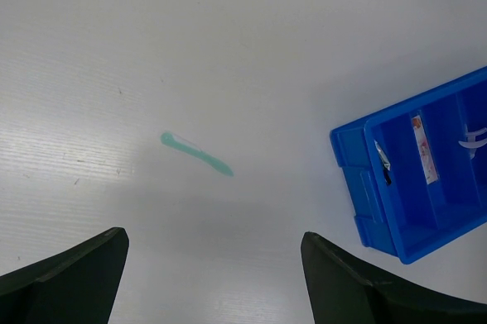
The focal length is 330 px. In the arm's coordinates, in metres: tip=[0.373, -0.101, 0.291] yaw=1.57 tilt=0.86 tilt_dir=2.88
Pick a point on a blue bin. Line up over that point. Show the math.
Blue bin: at (417, 176)
Where the gripper would land: (159, 201)
Offset right in the image ~ 0.355 m
Offset up in the image ~ 0.034 m
Image right, in the arm's axes = (cos(yaw), sin(yaw)) = (cos(1.57), sin(1.57)) = (0.001, 1.000)
Image up, in the arm's axes = (-sin(yaw), cos(yaw)) = (-1.000, 0.001)
Move = offset right * image right + offset up * image up = 0.355 * (0.001, 1.000) + 0.034 * (-1.000, 0.001) = (-0.034, 0.355) m
Target = tip + move = (0.373, -0.101) + (-0.034, 0.355) = (0.339, 0.254) m
Length of the move = sqrt((-0.034)**2 + 0.355**2) = 0.357 m
Lined up before the move (within 0.02 m)? 0.357 >= 0.02, so no
